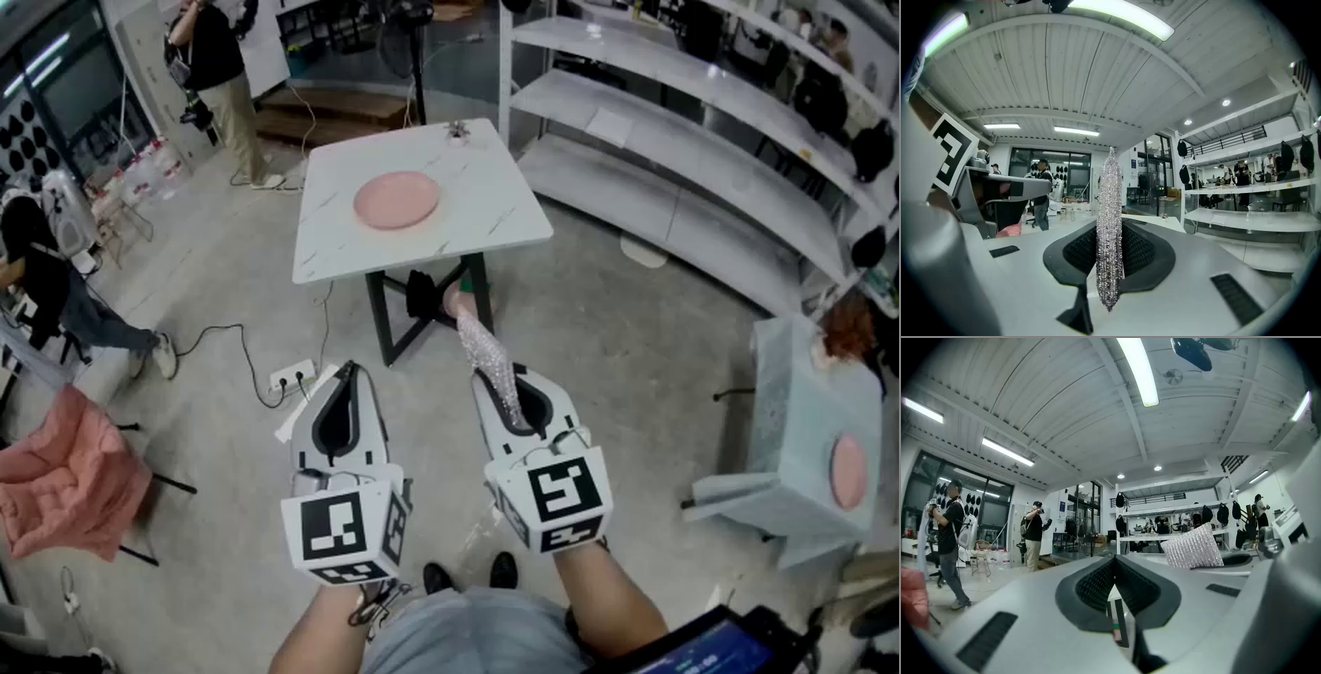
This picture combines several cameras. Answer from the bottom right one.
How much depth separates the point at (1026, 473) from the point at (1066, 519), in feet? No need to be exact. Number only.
6
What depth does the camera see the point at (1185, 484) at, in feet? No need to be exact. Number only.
5
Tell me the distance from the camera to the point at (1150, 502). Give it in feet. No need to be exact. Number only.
24
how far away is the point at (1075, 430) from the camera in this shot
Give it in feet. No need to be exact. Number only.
5
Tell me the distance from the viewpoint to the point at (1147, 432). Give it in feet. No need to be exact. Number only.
6
